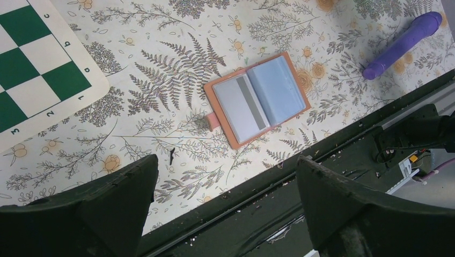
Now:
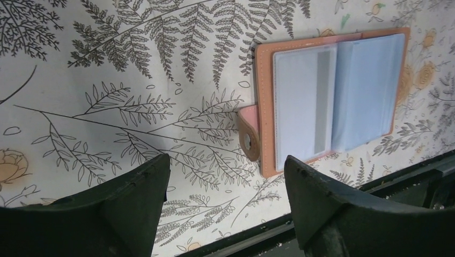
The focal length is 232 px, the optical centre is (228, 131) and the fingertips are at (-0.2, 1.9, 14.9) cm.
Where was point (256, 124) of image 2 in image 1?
[217, 122]
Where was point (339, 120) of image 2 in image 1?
[266, 108]
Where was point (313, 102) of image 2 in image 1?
[245, 103]
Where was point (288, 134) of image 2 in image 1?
[238, 123]
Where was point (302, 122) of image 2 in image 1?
[244, 115]
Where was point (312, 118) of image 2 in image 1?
[249, 112]
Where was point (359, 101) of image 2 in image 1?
[273, 95]
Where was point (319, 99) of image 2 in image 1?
[248, 101]
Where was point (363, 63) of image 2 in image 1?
[264, 76]
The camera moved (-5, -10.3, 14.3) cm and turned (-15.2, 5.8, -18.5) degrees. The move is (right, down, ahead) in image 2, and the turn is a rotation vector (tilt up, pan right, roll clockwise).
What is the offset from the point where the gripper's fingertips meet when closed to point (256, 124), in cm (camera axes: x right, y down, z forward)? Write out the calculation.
In image 1: (217, 122)
Lens distortion: small
With the camera's turn undone = (217, 122) rotated by (15.2, -5.8, 18.5) degrees = (206, 52)
Disparity in y = 52 − 124 = -72 px
Pixels from centre = 52 − 131 = -79 px
Depth = (focal length × move down − pixels from centre × move ahead) / disparity = (232 × (-10.3) − (-79) × 14.3) / (-72) = (-2389.6 − (-1129.7)) / (-72) = -1259.9 / (-72) = 17.5 cm
Right of the camera = (x − centre x) × depth / focal length = (256 − 228) × 17.5 / 232 = 2.1 cm
Down from the camera = (y − centre y) × depth / focal length = (124 − 131) × 17.5 / 232 = -0.5 cm
Offset = (right, down, depth) − fingertips = (2.1, -0.5, 17.5) − (-0.2, 1.9, 14.9) = (2.3, -2.4, 2.6) cm
If I closed now, would that point be between the fingertips? no
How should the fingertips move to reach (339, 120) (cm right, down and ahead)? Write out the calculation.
In image 1: (266, 108)
Lens distortion: small
With the camera's turn undone = (266, 108) rotated by (15.2, -5.8, 18.5) degrees = (260, 55)
Disparity in x = 260 − 339 = -79 px
Pixels from centre = 260 − 228 = 32 px
Depth = (focal length × move right − pixels from centre × move ahead) / disparity = (232 × (-5) − 32 × 14.3) / (-79) = (-1160 − 457.6) / (-79) = -1617.6 / (-79) = 20.5 cm
Right of the camera = (x − centre x) × depth / focal length = (339 − 228) × 20.5 / 232 = 9.8 cm
Down from the camera = (y − centre y) × depth / focal length = (120 − 131) × 20.5 / 232 = -1.0 cm
Offset = (right, down, depth) − fingertips = (9.8, -1.0, 20.5) − (-0.2, 1.9, 14.9) = (10.0, -2.9, 5.6) cm
If I closed now, would that point be between the fingertips? no
